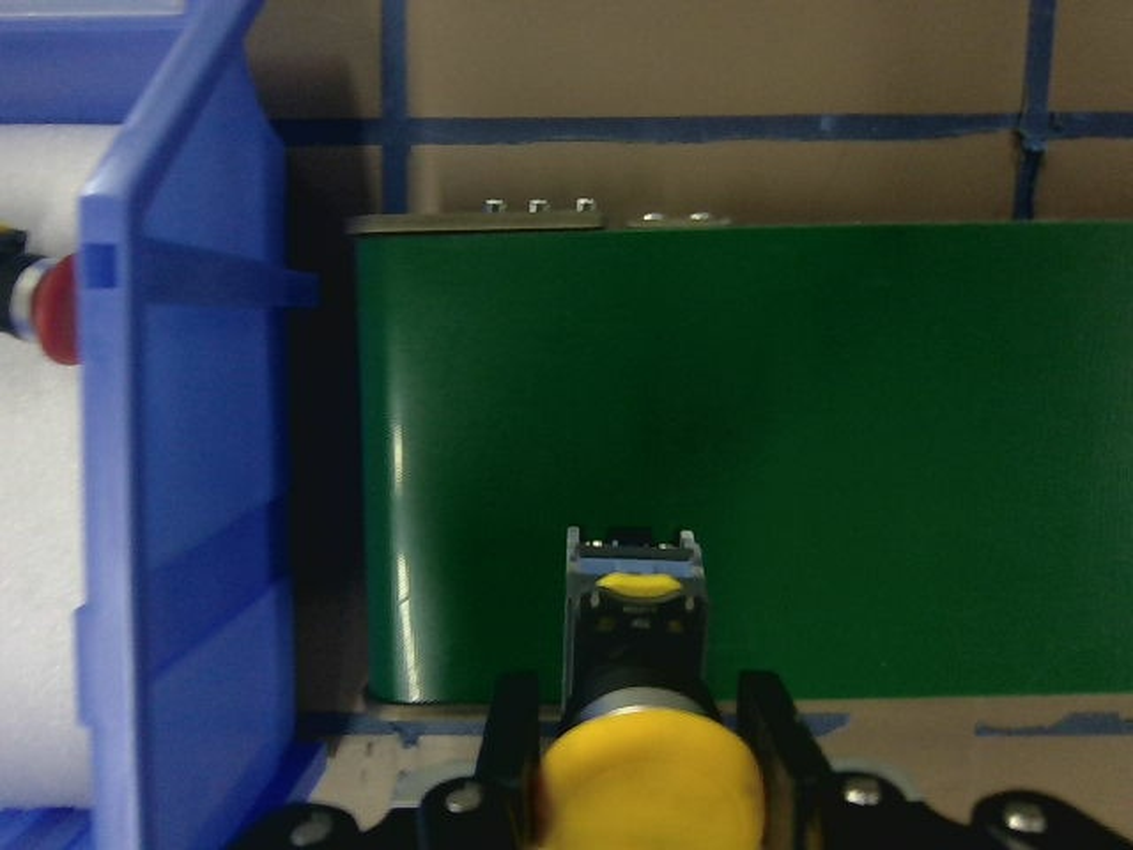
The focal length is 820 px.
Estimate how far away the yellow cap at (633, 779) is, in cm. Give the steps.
Actual span ~ 3.5 cm
Opposite edges: (540, 779), (760, 779)
Span in pixels = 760 - 540 = 220 px
Distance from the camera = focal length * actual span / span in pixels = 820 * 3.5 / 220 = 13.0 cm
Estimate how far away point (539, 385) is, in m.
0.255
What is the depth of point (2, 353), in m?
0.301
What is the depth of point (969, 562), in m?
0.257
